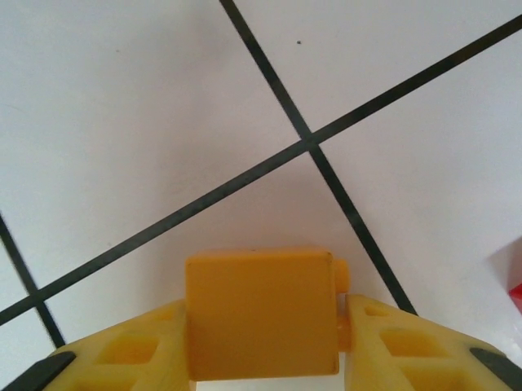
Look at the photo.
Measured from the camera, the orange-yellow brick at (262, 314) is 8.0 cm away.
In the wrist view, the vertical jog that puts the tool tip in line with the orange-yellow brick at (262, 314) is 1.1 cm up.
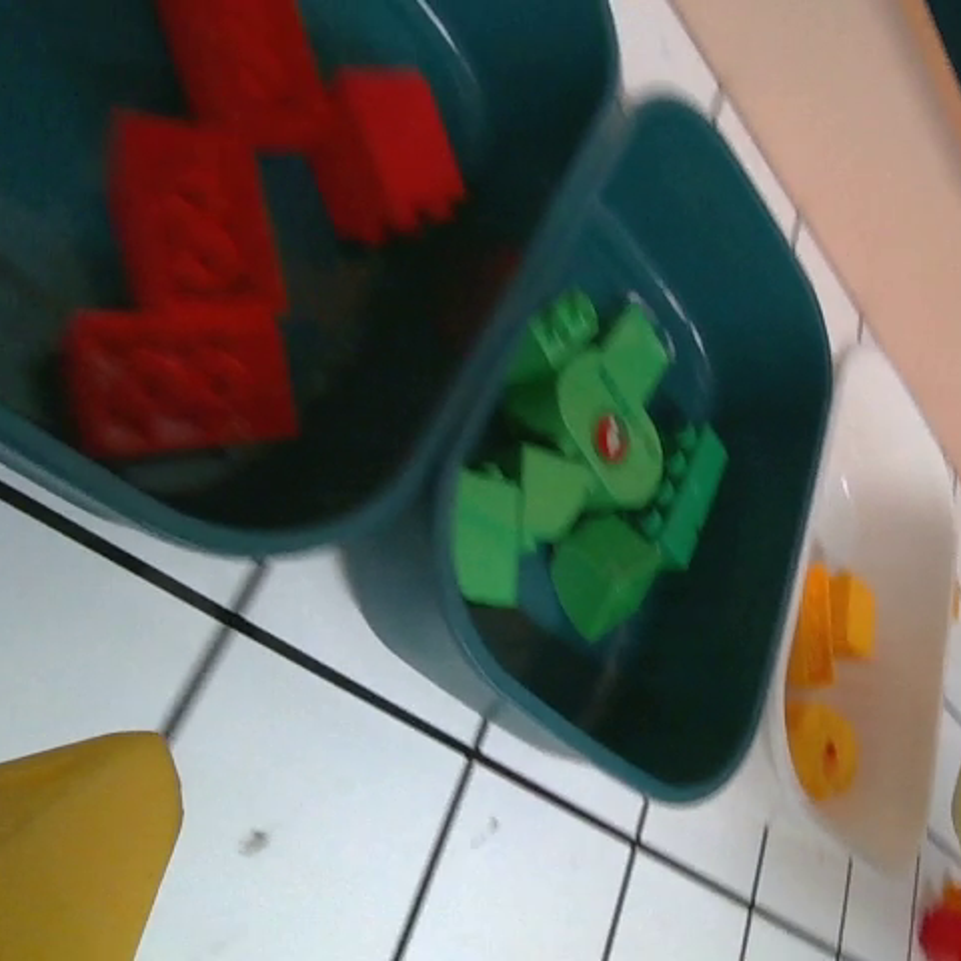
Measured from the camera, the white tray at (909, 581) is 46.2 cm away.
